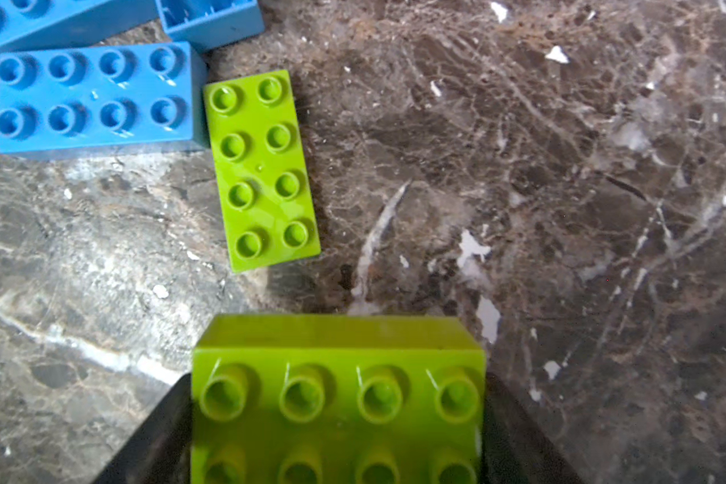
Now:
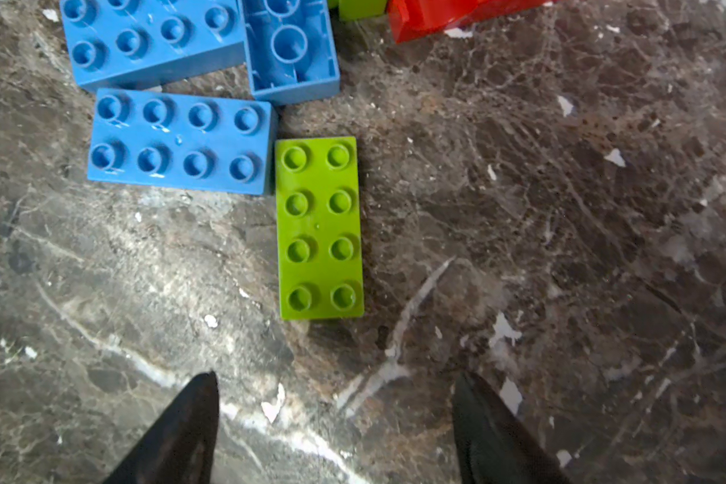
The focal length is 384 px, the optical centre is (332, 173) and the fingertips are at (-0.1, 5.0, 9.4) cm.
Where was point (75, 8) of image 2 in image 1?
out of view
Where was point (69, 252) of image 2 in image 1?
out of view
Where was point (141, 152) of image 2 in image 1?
[52, 112]
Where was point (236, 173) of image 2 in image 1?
[158, 117]
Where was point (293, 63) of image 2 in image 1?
out of view
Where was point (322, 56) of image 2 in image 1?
out of view
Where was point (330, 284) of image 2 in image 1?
[279, 224]
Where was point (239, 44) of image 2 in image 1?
out of view
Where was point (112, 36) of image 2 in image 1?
out of view
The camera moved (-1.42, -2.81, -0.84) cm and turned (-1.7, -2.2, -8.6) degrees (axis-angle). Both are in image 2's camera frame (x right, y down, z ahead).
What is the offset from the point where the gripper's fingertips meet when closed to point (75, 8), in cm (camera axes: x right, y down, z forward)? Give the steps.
Match in image 1: out of view, so can't triangulate
Depth by eye ≈ 14.0 cm
Right of the camera ≈ -9.4 cm
Down from the camera ≈ -5.7 cm
Offset = (right, down, depth) − fingertips = (-9.4, -5.7, 14.0) − (-0.1, 5.0, 9.4) = (-9.3, -10.7, 4.6) cm
Would closing now pinch that exact spot? no
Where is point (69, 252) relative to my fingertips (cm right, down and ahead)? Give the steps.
Match in image 1: out of view, so can't triangulate
Depth by eye ≈ 15.4 cm
Right of the camera ≈ -10.6 cm
Down from the camera ≈ 2.9 cm
Offset = (right, down, depth) − fingertips = (-10.6, 2.9, 15.4) − (-0.1, 5.0, 9.4) = (-10.5, -2.1, 6.0) cm
Would closing now pinch that exact spot? no
